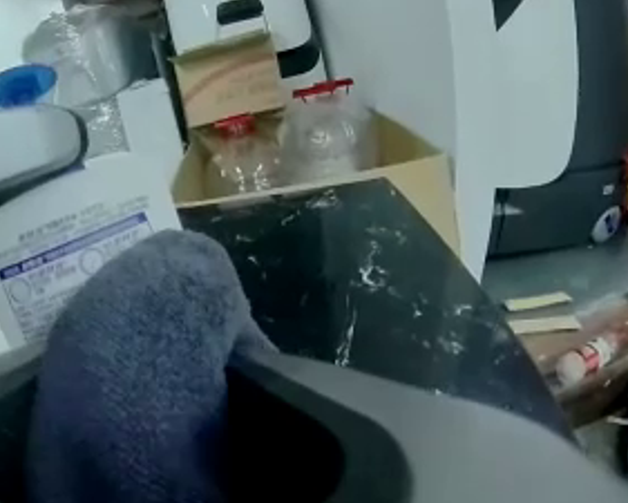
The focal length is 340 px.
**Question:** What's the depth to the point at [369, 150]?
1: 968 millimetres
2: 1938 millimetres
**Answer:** 1

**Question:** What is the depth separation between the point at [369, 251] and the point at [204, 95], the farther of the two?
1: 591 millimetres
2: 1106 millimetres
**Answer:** 1

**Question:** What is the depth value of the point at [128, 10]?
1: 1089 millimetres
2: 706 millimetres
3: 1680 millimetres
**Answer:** 3

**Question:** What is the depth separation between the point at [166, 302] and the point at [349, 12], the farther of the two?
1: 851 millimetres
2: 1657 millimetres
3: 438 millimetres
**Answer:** 1

